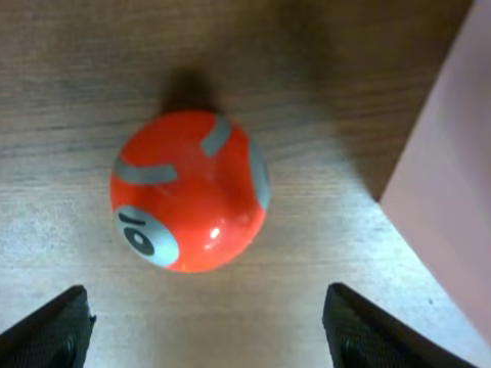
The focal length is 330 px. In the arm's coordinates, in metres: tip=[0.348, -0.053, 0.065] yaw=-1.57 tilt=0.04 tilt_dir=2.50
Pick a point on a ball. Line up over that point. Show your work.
Ball: pixel (190, 194)
Where the gripper would land: (209, 260)
Gap right in the picture ~ -0.007 m
Gap up in the picture ~ 0.024 m
Picture right, in the arm's axes = (cos(yaw), sin(yaw)) = (cos(-1.57), sin(-1.57)) = (0.001, -1.000)
Picture up, in the arm's axes = (-sin(yaw), cos(yaw)) = (1.000, 0.001)
Move = gap right * picture right + gap up * picture up = -0.007 * (0.001, -1.000) + 0.024 * (1.000, 0.001) = (0.024, 0.007) m
Target = tip + move = (0.348, -0.053) + (0.024, 0.007) = (0.372, -0.046) m
Length of the move = sqrt(0.024**2 + 0.007**2) = 0.025 m
Lined up to begin with (within 0.02 m)? 0.025 >= 0.02, so no
